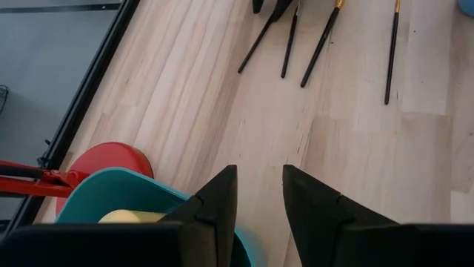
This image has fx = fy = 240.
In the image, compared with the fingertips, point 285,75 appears higher.
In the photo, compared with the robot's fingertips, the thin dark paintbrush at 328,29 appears higher.
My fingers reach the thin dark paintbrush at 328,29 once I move 11.3 centimetres right, 8.1 centimetres up and 26.4 centimetres forward.
